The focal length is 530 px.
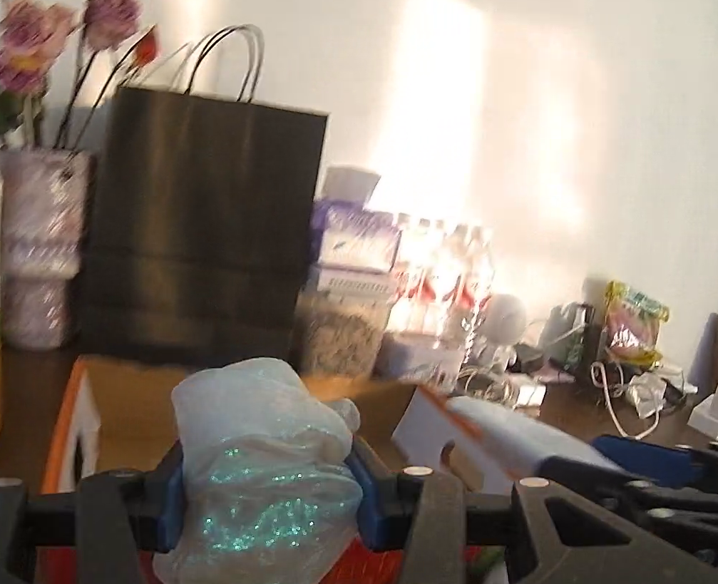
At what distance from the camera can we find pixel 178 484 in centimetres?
10.4

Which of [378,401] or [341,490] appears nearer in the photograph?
[341,490]

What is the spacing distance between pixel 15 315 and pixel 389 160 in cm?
54.9

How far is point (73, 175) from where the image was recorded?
0.525m

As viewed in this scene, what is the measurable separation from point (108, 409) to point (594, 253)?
852mm

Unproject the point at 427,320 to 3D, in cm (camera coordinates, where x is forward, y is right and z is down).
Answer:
(79.0, 10.2, 4.2)

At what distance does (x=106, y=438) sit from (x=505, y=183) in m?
0.690

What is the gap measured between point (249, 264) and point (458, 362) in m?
0.316

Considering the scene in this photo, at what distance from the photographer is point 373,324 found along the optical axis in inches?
26.84

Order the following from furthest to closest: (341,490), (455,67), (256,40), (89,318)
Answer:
(455,67) → (256,40) → (89,318) → (341,490)

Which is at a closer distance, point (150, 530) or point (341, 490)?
point (150, 530)

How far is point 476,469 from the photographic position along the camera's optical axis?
0.423m

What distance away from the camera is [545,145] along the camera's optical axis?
2.763 feet

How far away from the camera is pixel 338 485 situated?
0.374 ft

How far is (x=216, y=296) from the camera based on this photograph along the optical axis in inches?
24.09

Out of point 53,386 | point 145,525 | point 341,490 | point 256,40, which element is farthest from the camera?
point 256,40

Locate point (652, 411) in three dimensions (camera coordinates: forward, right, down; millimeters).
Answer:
(799, 512, 193)

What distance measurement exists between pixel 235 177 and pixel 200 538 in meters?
0.532

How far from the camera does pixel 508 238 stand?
0.858 metres

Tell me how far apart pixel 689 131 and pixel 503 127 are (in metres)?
0.526

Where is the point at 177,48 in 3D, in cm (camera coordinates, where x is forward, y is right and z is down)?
(62.7, -22.9, -32.8)

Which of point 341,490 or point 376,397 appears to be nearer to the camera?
point 341,490

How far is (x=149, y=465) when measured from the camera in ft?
1.297
